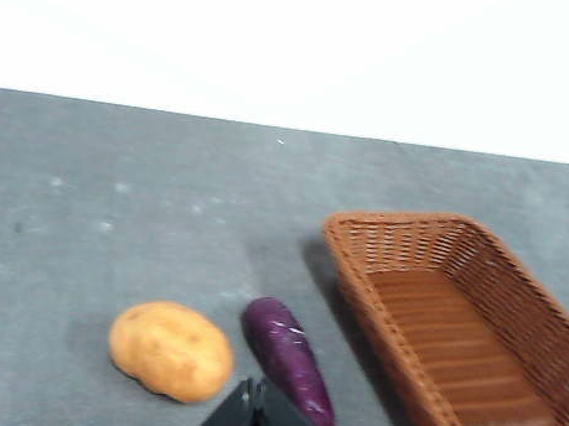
If you faced the camera, which of your ears, left or right, would be nearer to the woven basket located at (524, 412)?
left
Which way should the wrist camera pan, right or left, to bring the potato to the middle of the image?
left
To open up the sideways distance to the potato, should the arm shift left or right as seen by the wrist camera?
right
If this photo were printed mirror-reversed across a two-page spread, which page would the woven basket located at (524, 412) be on, right or left?
left
